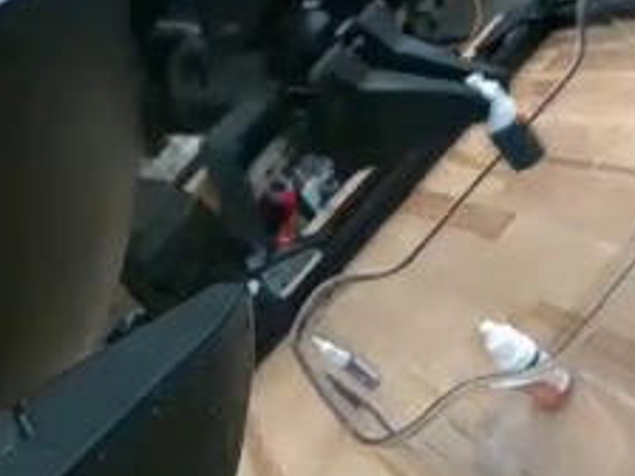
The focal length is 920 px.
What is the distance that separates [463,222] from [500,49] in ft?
0.758

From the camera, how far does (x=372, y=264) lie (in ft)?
2.415

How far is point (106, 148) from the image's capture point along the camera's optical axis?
14.6 centimetres

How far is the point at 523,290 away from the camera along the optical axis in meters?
0.517

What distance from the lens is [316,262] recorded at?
2.564ft

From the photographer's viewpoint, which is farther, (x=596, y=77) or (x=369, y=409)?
(x=596, y=77)

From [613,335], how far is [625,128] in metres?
0.184

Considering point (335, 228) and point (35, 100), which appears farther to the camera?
point (335, 228)

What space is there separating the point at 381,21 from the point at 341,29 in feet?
0.063

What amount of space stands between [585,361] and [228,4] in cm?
23.2

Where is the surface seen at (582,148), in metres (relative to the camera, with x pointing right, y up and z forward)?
(0.172, 0.058, 0.582)

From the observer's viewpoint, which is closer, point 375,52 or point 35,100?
point 35,100

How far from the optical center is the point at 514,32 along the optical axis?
805 mm

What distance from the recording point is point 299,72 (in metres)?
0.422

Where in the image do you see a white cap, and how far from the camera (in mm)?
(517, 361), 463 mm

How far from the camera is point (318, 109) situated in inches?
16.01

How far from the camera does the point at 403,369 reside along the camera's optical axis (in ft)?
1.866

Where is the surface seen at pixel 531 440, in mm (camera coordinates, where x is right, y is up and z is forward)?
(98, -92, 417)
